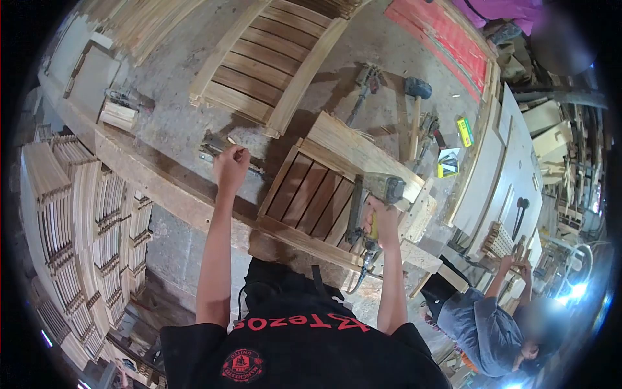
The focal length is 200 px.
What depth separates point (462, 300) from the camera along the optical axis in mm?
724

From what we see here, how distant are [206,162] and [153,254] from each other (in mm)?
1367

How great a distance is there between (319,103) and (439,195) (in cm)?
59.6

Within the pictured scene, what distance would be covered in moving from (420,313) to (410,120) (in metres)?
2.322

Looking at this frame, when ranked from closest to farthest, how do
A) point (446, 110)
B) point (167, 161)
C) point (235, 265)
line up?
point (167, 161) → point (446, 110) → point (235, 265)

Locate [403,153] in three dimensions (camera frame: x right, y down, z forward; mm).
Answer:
(310, -151, 647)

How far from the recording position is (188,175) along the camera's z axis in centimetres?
54.5

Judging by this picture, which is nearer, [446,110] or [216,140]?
[216,140]

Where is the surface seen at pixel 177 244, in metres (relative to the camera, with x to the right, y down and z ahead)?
(-1.132, 0.396, 1.305)

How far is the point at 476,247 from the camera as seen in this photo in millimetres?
769

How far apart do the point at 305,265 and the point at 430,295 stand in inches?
32.45

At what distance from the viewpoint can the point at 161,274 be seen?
1278 mm

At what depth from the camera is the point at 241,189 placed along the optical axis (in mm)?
583

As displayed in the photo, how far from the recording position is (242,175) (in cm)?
42.3

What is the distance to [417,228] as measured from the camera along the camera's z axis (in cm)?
68.8

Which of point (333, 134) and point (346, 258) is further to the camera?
point (346, 258)

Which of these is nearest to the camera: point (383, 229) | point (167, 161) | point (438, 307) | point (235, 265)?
point (383, 229)

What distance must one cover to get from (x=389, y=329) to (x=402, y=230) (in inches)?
15.20

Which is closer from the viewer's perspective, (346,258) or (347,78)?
(347,78)

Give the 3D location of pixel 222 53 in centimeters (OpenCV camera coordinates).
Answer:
(-26.2, -39.8, 40.6)

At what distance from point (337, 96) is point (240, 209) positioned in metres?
0.477

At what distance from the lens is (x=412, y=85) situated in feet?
1.765

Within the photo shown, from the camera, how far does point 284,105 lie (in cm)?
47.2
